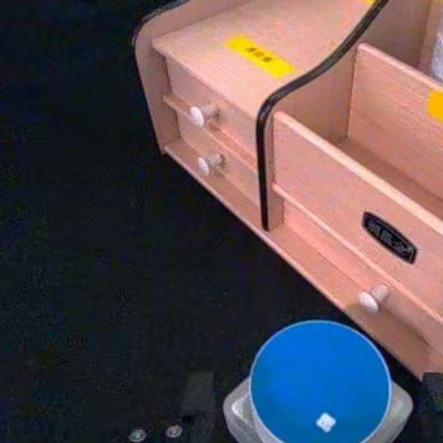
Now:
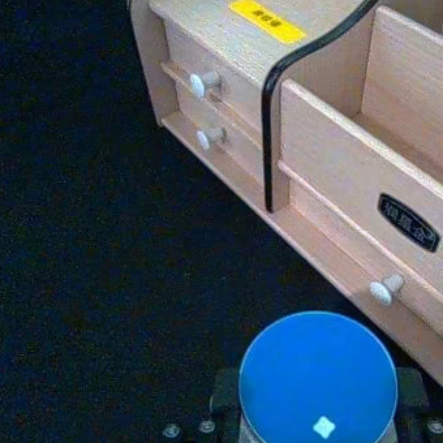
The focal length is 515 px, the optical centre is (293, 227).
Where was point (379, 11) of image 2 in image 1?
[360, 48]
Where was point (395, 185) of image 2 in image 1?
[376, 204]
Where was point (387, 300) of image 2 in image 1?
[374, 308]
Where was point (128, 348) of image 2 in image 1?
[138, 359]
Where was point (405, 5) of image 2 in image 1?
[384, 41]
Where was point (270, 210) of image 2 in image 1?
[266, 229]
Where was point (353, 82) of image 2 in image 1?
[339, 111]
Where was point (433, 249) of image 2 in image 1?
[411, 261]
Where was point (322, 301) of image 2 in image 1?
[315, 310]
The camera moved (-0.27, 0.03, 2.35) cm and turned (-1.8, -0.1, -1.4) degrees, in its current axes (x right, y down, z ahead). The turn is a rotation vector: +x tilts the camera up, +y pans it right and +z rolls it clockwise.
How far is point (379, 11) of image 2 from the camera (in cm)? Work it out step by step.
Same point in image 1: (360, 48)
Lens distortion: small
Corrected for the turn = (360, 48) rotated by (1.8, 0.1, 1.4) degrees = (366, 31)
Parallax in y = 31 − 11 = 20 px
Pixels from centre = 31 − 227 = -196 px
Depth = (focal length × move down − pixels from centre × move ahead) ÷ parallax = (515 × 0.03 − (-196) × 2.35) ÷ 20 = (15.45 − (-460.6)) ÷ 20 = 476.05 ÷ 20 = 23.8 cm
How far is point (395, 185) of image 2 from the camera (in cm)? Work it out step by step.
Same point in image 1: (376, 204)
Lens distortion: small
Corrected for the turn = (376, 204) rotated by (1.8, 0.1, 1.4) degrees = (378, 190)
Parallax in x = 378 − 395 = -17 px
Pixels from centre = 378 − 293 = 85 px
Depth = (focal length × move right − pixels from centre × move ahead) ÷ parallax = (515 × (-0.27) − 85 × 2.35) ÷ (-17) = (-139.05 − 199.75) ÷ (-17) = -338.8 ÷ (-17) = 19.9 cm
